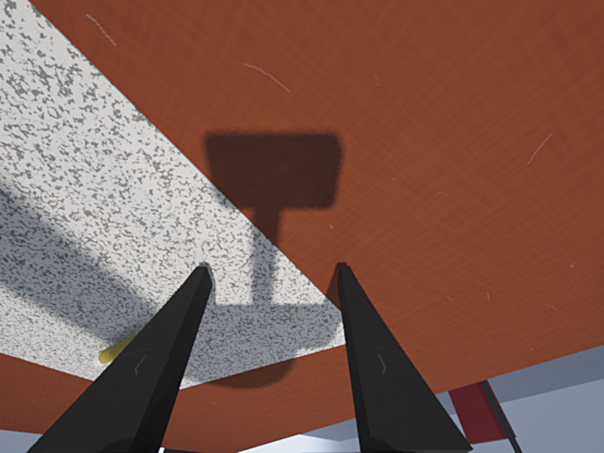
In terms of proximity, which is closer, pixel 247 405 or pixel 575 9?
pixel 575 9

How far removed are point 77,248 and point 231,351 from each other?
0.474 feet

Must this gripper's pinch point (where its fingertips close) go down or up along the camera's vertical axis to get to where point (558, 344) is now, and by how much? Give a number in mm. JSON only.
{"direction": "down", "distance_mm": 73}

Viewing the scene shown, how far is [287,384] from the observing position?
0.910ft

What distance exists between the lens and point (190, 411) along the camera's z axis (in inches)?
13.66

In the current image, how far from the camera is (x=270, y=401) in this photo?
12.48 inches

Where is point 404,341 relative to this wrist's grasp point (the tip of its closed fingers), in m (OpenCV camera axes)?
(0.103, 0.070, 0.066)

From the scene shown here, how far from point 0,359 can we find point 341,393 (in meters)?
0.346

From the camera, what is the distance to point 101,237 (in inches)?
5.21

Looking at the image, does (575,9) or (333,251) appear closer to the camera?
(575,9)

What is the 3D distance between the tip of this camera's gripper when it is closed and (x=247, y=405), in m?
0.285

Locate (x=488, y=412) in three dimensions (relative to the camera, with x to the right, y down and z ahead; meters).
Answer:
(1.411, 1.404, 1.874)

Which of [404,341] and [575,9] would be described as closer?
[575,9]

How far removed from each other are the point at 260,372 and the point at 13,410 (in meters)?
0.386

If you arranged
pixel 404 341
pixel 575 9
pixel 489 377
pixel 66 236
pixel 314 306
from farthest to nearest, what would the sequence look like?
pixel 489 377 → pixel 404 341 → pixel 314 306 → pixel 66 236 → pixel 575 9

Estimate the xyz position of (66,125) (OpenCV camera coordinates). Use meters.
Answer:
(-0.090, -0.039, 0.095)

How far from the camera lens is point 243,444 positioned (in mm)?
497

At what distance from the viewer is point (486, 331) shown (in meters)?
0.199

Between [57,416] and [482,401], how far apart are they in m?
2.597

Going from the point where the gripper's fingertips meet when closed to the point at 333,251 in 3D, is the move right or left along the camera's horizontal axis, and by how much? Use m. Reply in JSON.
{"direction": "right", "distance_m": 0.034}

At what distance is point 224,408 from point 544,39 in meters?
0.439

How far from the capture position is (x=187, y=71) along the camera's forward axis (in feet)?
0.275

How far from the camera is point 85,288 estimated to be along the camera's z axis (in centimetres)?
16.1

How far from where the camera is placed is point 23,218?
0.124 metres

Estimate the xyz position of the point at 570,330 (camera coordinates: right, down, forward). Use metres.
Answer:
(0.215, 0.083, 0.198)

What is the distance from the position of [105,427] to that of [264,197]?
0.098 metres

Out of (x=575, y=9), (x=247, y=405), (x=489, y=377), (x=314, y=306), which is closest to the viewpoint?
(x=575, y=9)
